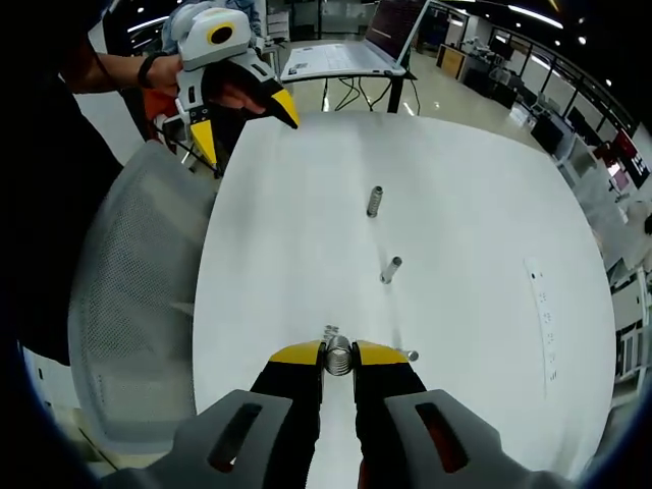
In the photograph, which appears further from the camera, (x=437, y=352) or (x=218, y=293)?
(x=218, y=293)

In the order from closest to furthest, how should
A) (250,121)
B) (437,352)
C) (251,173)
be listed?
1. (437,352)
2. (251,173)
3. (250,121)

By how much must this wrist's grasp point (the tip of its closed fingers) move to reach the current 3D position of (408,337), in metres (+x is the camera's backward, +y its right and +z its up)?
(-0.117, 0.087, -0.049)

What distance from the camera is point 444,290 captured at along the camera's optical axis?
0.271m

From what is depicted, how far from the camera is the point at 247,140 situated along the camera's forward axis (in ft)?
1.382

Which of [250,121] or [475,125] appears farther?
[475,125]

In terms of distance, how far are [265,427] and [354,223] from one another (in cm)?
29.2

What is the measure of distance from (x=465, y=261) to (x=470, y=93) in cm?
454.9

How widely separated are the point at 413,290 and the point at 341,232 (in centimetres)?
12.9

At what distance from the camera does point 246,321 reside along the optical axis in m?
0.248

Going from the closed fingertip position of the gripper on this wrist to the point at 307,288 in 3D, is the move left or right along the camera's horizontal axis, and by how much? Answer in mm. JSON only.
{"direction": "left", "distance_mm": 39}

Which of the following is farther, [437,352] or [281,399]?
[437,352]

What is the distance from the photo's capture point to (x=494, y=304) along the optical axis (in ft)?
0.849

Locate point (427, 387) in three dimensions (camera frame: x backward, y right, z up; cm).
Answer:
(-21.1, 11.6, -17.3)

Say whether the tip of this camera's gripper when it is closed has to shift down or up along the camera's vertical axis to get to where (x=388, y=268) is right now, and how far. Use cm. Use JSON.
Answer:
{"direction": "up", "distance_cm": 4.0}

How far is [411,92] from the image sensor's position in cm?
228.6

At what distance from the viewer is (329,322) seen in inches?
9.91

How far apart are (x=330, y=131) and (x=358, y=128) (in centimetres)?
6.5

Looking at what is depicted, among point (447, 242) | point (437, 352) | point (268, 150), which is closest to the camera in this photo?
point (437, 352)

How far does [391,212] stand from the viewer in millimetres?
329

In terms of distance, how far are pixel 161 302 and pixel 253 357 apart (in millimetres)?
176

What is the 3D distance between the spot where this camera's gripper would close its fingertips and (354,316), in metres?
0.134

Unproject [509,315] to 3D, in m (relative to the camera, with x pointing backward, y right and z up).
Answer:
(-0.249, 0.280, -0.106)

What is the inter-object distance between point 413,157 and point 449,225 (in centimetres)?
17.1

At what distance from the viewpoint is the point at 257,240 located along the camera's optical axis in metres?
0.302

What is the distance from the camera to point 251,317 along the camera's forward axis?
0.251 meters

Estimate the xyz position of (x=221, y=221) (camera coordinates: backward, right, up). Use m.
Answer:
(-0.317, -0.185, 0.045)
